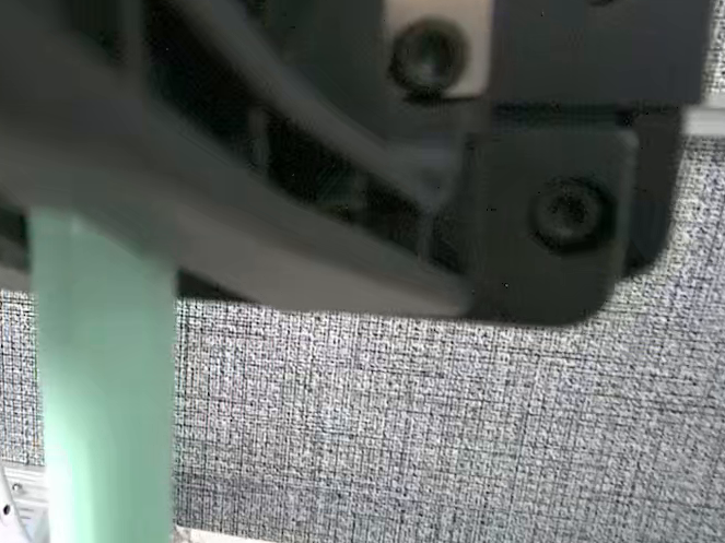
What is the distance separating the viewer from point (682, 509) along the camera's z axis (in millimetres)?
810

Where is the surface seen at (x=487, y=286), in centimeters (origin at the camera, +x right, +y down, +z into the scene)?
(1.1, 0.1, 8.5)

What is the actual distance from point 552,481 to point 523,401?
0.268ft

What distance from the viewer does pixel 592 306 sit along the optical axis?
8.5cm

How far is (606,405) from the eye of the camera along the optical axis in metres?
0.774

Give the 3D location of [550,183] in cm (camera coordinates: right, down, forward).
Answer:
(1.7, -0.8, 8.4)

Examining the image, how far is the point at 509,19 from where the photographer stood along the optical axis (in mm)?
84

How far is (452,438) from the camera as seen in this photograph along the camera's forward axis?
77.4 cm

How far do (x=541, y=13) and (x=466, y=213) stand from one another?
20mm

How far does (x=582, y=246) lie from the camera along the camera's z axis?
8.6 cm

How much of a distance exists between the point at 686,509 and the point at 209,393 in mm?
441

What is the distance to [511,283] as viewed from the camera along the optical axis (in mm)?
85

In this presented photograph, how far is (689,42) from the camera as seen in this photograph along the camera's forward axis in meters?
0.085

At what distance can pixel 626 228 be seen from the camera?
0.085 meters

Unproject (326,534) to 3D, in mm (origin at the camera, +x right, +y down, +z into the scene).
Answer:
(-45, 254, 799)
